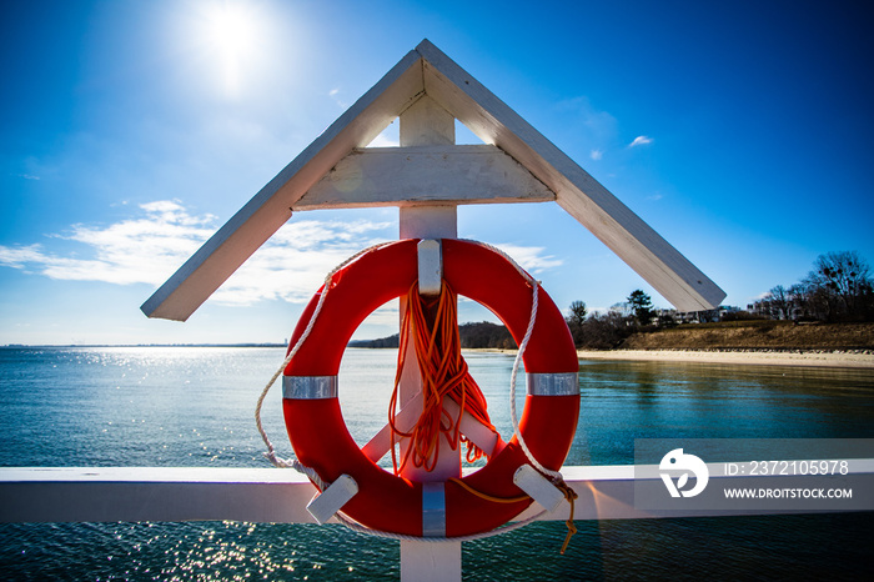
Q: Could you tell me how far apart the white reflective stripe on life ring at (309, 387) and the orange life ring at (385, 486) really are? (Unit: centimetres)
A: ~30.5 centimetres
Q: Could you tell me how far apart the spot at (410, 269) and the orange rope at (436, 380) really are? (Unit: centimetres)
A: ~29.4 centimetres
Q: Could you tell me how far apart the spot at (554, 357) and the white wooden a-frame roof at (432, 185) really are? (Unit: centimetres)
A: ~55.6 centimetres
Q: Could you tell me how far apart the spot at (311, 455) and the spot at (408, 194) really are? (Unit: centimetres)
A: ~71.2 centimetres
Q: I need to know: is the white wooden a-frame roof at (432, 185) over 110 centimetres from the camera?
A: Yes
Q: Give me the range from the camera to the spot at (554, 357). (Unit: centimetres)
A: ~136.4 centimetres
